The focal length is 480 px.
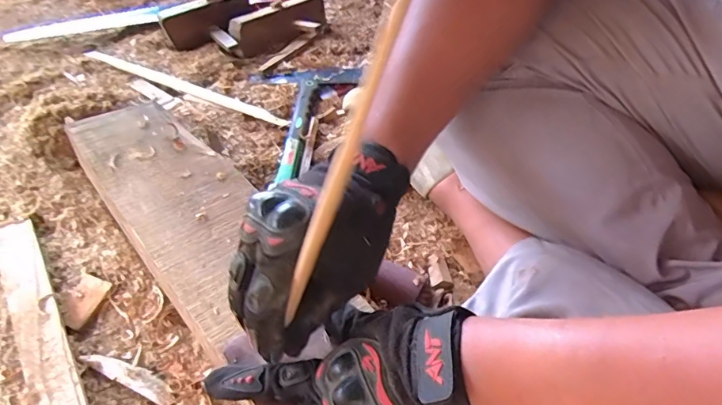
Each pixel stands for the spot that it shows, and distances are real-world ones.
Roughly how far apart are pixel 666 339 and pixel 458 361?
0.323 ft

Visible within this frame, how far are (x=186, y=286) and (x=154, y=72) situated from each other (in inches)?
17.08

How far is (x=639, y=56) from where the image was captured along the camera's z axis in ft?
1.189

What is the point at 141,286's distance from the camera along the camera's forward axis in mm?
476

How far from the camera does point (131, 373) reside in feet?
1.385

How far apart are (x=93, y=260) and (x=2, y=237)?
11.3 cm

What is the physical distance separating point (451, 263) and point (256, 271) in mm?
259

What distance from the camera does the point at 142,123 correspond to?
0.567 meters

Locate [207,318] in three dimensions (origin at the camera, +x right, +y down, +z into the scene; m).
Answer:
(-0.124, 0.094, 0.389)

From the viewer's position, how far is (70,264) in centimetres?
50.0

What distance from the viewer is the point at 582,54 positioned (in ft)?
1.227

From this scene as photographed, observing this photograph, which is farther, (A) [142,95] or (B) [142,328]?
(A) [142,95]

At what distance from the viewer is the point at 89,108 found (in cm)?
62.6

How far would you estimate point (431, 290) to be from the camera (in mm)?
467

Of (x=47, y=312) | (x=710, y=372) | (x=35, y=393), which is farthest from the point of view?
(x=47, y=312)

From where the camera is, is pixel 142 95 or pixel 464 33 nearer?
pixel 464 33

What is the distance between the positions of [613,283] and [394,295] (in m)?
0.187

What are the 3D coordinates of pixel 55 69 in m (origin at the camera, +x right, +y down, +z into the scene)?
(-0.452, -0.197, 0.716)

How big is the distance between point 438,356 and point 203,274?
238 millimetres

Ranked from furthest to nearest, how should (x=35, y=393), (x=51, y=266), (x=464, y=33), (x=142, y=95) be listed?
1. (x=142, y=95)
2. (x=51, y=266)
3. (x=35, y=393)
4. (x=464, y=33)

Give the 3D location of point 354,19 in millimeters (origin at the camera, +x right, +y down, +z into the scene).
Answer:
(-13, -349, 915)

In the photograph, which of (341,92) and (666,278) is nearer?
(666,278)

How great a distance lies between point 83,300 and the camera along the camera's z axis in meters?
0.468
